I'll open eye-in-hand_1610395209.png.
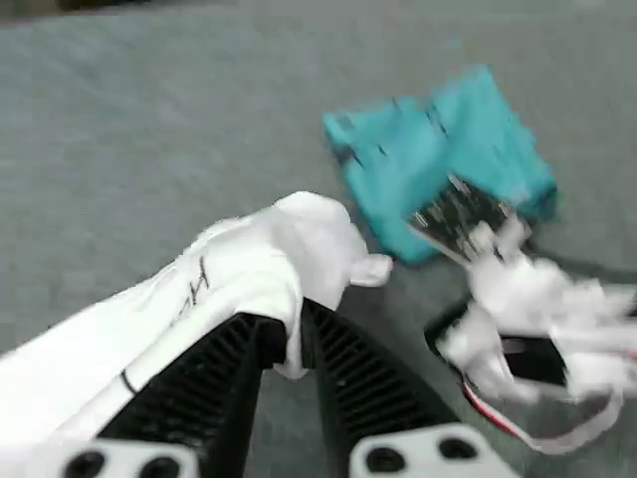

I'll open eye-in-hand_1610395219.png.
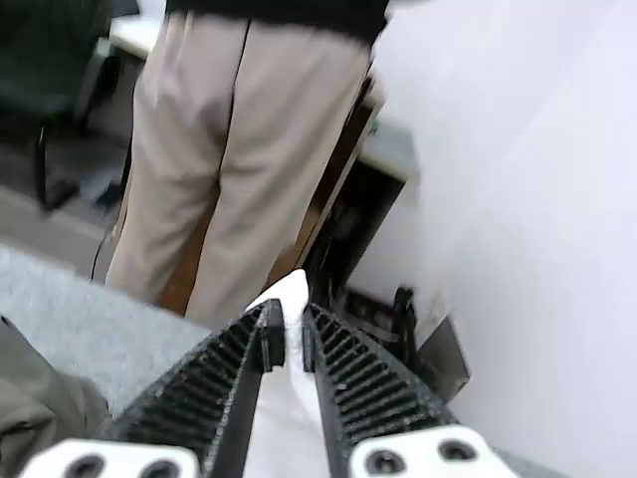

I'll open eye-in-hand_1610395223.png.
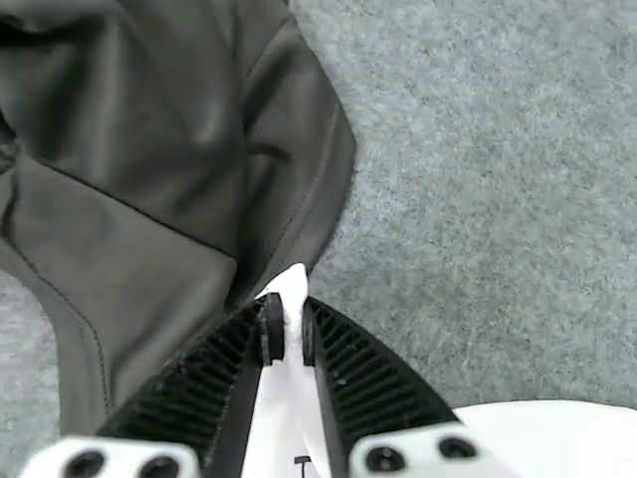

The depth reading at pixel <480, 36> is 9 inches.
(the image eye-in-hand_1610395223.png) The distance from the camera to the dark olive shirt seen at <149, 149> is 5 inches.
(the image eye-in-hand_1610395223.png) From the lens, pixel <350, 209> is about 8 inches away.
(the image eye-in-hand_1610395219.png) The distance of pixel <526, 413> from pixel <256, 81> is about 38 inches.
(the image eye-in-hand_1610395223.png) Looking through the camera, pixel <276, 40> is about 7 inches away.
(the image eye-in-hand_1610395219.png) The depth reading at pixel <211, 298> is 35 inches.
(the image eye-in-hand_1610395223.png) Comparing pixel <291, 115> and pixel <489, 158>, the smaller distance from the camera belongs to pixel <291, 115>.
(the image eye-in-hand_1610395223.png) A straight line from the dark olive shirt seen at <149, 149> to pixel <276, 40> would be 3 inches long.
